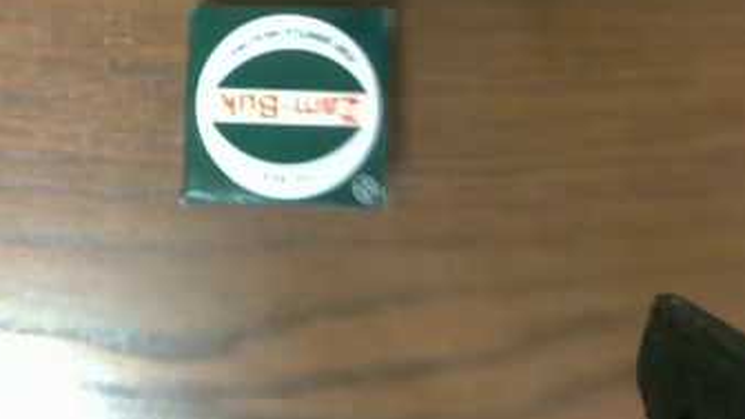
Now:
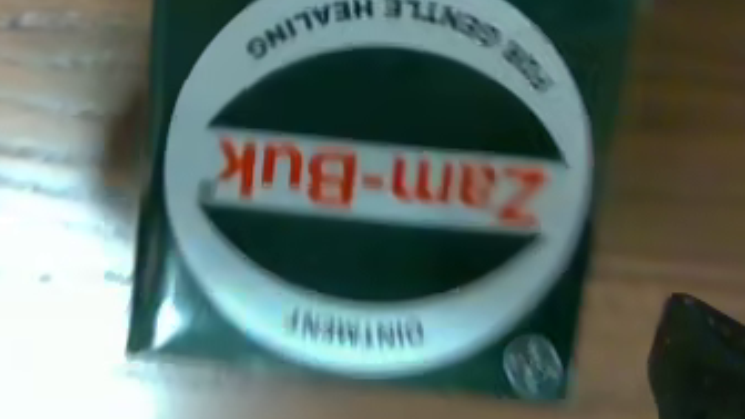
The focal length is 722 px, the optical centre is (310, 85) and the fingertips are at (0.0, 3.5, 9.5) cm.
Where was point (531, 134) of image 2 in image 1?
[351, 81]
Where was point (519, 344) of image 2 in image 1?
[358, 180]
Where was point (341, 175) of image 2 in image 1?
[272, 105]
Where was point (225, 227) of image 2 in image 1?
[223, 132]
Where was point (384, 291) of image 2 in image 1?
[295, 157]
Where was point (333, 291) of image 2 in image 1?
[272, 158]
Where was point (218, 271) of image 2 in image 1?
[221, 152]
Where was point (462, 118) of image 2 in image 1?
[321, 77]
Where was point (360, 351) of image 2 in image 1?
[286, 187]
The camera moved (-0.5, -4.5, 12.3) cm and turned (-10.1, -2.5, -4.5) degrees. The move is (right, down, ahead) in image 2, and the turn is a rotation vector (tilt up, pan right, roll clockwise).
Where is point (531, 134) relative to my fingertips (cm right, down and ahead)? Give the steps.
Same point in image 1: (351, 81)
Lens distortion: small
Without the rotation = (351, 81) rotated by (10.1, 2.5, 4.5) degrees = (389, -43)
Parallax in y = -43 − 134 = -177 px
Pixels from centre = -43 − 85 = -128 px
Depth = (focal length × move down − pixels from centre × move ahead) ÷ parallax = (722 × (-4.5) − (-128) × 12.3) ÷ (-177) = (-3249 − (-1574.4)) ÷ (-177) = -1674.6 ÷ (-177) = 9.5 cm
Right of the camera = (x − centre x) × depth ÷ focal length = (531 − 310) × 9.5 ÷ 722 = 2.9 cm
Down from the camera = (y − centre y) × depth ÷ focal length = (134 − 85) × 9.5 ÷ 722 = 0.6 cm
Offset = (right, down, depth) − fingertips = (2.9, 0.6, 9.5) − (0.0, 3.5, 9.5) = (2.9, -2.9, 0.0) cm
If I closed now, would that point be between the fingertips? no
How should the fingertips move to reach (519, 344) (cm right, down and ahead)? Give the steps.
Same point in image 1: (358, 180)
Lens distortion: small
Without the rotation = (358, 180) rotated by (10.1, 2.5, 4.5) degrees = (387, 57)
Parallax in y = 57 − 344 = -287 px
Pixels from centre = 57 − 85 = -28 px
Depth = (focal length × move down − pixels from centre × move ahead) ÷ parallax = (722 × (-4.5) − (-28) × 12.3) ÷ (-287) = (-3249 − (-344.4)) ÷ (-287) = -2904.6 ÷ (-287) = 10.1 cm
Right of the camera = (x − centre x) × depth ÷ focal length = (519 − 310) × 10.1 ÷ 722 = 2.9 cm
Down from the camera = (y − centre y) × depth ÷ focal length = (344 − 85) × 10.1 ÷ 722 = 3.6 cm
Offset = (right, down, depth) − fingertips = (2.9, 3.6, 10.1) − (0.0, 3.5, 9.5) = (2.9, 0.1, 0.6) cm
If I closed now, would that point be between the fingertips? maybe
